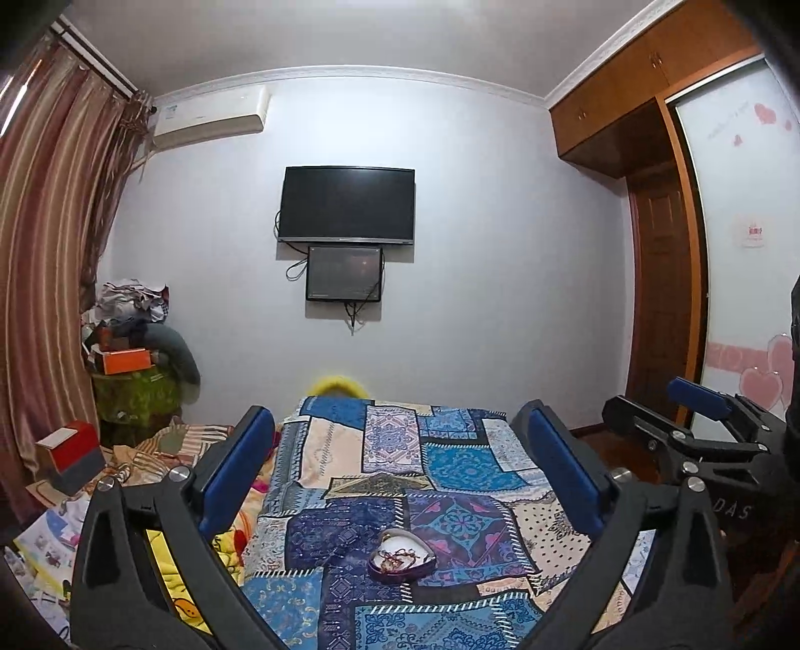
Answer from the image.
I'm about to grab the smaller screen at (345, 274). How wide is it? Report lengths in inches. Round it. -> Somewhere near 16in.
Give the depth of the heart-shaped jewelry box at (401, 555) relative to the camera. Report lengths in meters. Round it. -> The heart-shaped jewelry box at (401, 555) sits about 0.36m away.
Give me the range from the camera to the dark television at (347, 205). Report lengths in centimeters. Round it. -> The depth is 154cm.
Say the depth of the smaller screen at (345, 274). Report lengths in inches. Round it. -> It's about 61in away.
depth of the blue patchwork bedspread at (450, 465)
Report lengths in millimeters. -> The blue patchwork bedspread at (450, 465) sits about 799mm away.
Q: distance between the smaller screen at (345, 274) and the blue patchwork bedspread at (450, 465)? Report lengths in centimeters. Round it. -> 109cm
